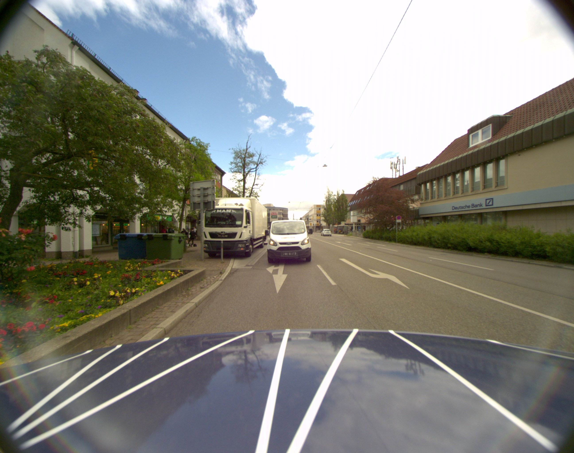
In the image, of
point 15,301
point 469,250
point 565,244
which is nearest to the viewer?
point 15,301

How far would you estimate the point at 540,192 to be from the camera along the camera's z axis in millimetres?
13066

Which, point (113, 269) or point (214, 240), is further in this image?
point (214, 240)

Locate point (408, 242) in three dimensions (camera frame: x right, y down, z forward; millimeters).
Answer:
(10866, 1286, 18149)

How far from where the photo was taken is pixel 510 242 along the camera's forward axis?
9.48 metres

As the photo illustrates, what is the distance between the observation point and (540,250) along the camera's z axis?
8.52 metres

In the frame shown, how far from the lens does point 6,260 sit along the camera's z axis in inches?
146

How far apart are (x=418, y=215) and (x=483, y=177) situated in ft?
33.4

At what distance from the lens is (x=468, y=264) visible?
8.94 metres

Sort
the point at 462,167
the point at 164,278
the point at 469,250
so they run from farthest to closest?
the point at 462,167
the point at 469,250
the point at 164,278

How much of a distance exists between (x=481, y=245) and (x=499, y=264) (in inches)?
87.2

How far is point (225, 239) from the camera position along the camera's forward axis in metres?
10.1

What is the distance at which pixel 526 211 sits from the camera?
1463 centimetres

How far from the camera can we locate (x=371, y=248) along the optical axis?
16.0m

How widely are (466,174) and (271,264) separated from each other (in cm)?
2143

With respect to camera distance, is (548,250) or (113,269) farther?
(548,250)

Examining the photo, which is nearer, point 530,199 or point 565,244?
point 565,244

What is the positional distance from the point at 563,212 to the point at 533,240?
7178 millimetres

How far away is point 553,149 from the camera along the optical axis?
12521mm

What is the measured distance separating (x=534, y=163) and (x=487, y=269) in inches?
476

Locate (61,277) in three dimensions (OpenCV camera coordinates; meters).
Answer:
(-6.25, 1.33, 5.55)

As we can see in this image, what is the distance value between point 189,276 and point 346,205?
53.1 metres

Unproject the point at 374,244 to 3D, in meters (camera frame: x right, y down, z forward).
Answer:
(8.42, 1.55, 19.58)
